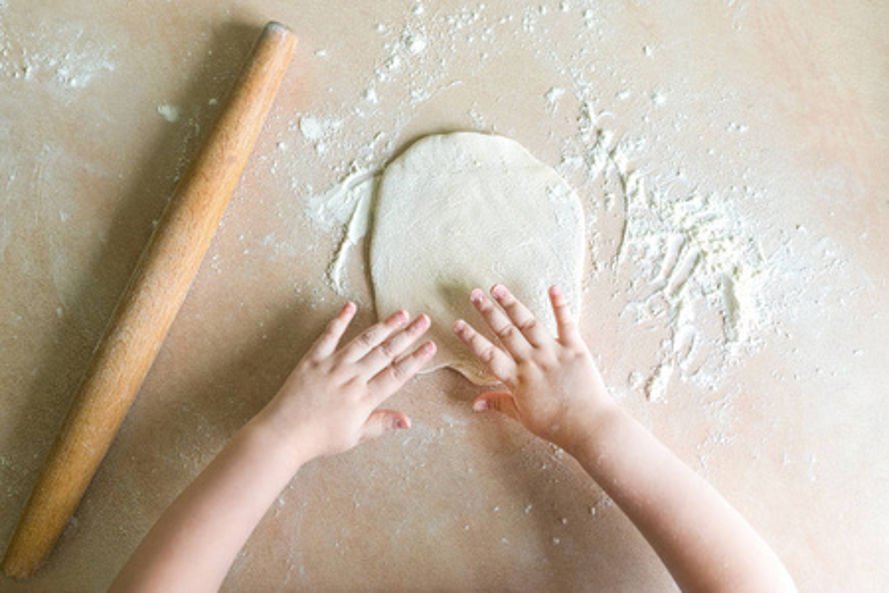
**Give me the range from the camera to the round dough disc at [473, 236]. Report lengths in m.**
0.537 m

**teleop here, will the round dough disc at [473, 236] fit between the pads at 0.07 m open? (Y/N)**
N

